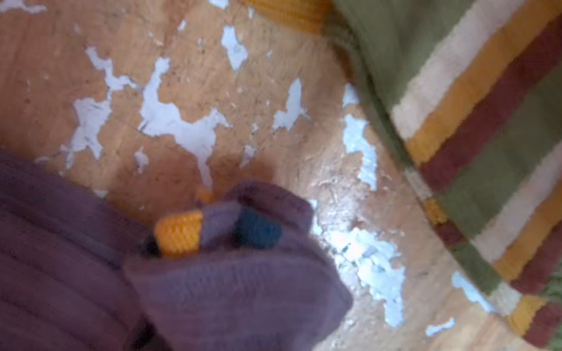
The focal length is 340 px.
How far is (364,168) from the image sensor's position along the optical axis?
0.352ft

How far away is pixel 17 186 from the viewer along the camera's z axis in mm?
93

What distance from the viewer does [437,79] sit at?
0.095 meters

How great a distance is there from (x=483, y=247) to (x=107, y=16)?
123 millimetres

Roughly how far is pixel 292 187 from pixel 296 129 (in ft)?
0.053

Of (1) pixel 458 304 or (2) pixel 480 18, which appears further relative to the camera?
(1) pixel 458 304

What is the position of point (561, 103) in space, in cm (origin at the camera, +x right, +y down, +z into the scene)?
(7.6, -1.8, 10.1)

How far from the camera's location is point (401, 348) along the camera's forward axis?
0.120 m

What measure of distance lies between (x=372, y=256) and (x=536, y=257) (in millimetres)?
47

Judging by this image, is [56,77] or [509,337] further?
[509,337]

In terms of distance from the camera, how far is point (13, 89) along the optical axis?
0.091 metres

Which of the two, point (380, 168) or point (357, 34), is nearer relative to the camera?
point (357, 34)

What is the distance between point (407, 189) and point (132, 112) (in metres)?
0.085

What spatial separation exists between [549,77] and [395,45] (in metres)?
0.046

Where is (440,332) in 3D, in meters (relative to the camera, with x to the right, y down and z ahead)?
(0.054, 0.050, 0.121)

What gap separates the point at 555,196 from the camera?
4.19 inches

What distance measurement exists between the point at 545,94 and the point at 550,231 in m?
0.038

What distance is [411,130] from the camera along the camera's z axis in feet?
0.311

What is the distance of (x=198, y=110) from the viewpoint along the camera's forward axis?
9.8cm

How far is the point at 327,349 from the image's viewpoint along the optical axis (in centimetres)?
11.7

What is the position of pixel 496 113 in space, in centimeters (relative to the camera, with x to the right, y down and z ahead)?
(5.8, -1.6, 9.9)
